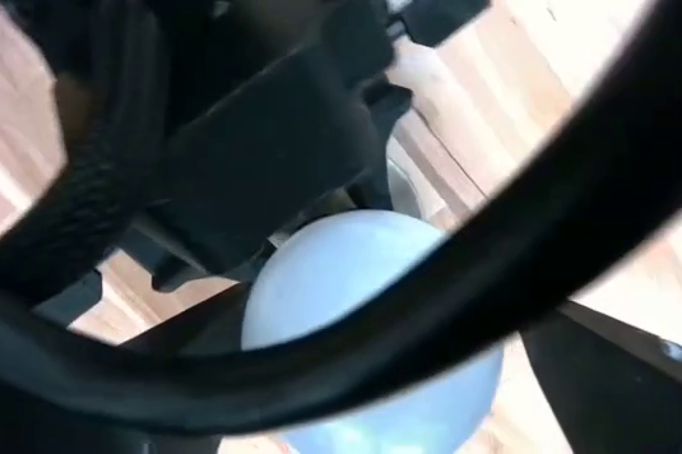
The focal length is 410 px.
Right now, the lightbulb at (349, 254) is 3.0 cm from the gripper tips.
